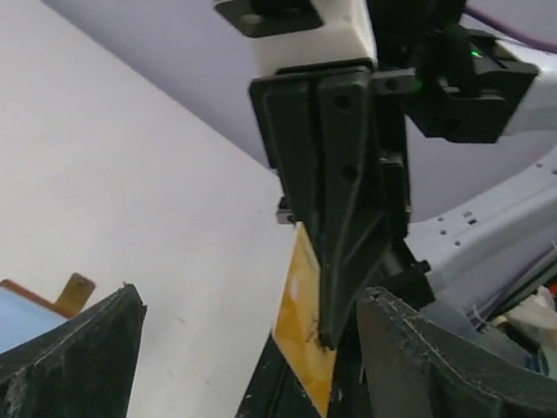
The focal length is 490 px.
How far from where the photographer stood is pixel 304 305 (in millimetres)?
229

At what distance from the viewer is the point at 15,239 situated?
0.429 metres

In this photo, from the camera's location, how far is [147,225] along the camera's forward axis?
1.784 ft

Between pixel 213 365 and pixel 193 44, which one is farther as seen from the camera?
pixel 193 44

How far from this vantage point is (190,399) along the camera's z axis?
411mm

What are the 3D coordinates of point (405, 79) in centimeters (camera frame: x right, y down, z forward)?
(5.9, -5.9, 23.2)

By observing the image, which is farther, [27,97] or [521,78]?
[27,97]

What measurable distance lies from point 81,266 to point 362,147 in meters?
0.322

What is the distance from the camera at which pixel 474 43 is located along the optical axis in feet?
1.140

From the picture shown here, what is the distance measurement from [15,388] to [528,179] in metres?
0.509

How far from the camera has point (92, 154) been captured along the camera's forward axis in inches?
22.88

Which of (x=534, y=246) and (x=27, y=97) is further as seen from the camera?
(x=534, y=246)

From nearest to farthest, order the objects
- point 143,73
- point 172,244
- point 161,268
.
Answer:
point 161,268, point 172,244, point 143,73

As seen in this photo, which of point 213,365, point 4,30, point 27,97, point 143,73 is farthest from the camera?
point 143,73

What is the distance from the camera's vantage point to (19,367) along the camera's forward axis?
0.083 m

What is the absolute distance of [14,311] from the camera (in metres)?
0.367

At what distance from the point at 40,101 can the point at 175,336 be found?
347mm

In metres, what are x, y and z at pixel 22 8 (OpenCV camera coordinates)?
(-0.383, -0.299, 0.740)

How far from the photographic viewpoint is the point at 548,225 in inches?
19.27

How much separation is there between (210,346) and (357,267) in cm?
26.1

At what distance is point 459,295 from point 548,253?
0.503 feet

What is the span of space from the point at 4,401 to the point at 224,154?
2.316ft

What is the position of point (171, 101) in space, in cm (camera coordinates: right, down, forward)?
(-17.1, -17.2, 79.7)
